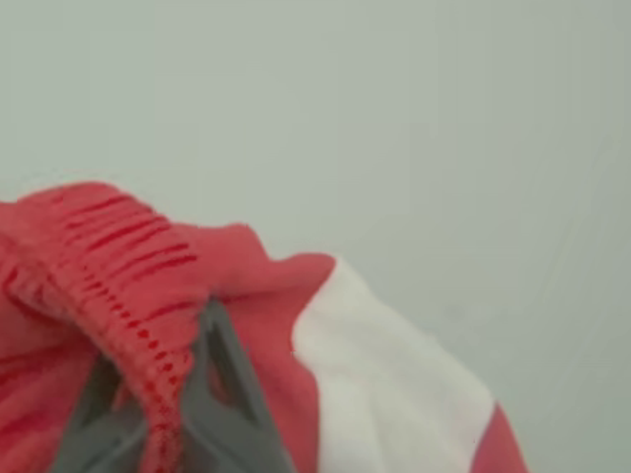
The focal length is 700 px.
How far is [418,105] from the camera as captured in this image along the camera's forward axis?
43.0 centimetres

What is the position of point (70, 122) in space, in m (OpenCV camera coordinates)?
(-0.138, -0.067, 0.385)

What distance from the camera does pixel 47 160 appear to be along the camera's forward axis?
1.261 feet

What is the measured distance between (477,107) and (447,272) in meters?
0.098

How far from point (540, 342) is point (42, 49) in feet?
1.152

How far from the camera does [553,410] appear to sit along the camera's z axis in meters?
0.482

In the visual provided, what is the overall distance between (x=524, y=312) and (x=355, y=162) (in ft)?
0.474

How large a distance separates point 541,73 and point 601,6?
0.049 meters

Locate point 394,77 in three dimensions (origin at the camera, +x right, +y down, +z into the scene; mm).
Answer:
(43, -90, 425)

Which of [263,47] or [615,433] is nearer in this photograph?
[263,47]

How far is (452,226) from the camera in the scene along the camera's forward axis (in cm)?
44.6

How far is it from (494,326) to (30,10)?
1.099 ft

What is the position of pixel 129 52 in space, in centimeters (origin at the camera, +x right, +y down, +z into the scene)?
(-10.3, -10.4, 38.7)

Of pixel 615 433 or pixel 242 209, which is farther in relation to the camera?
pixel 615 433

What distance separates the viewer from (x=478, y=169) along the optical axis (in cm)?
44.4

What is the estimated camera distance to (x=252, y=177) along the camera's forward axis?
0.414 m

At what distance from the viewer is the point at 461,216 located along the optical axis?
44.6cm

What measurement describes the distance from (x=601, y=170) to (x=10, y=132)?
1.148 feet

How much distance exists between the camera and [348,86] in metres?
0.419

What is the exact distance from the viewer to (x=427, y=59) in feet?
1.404
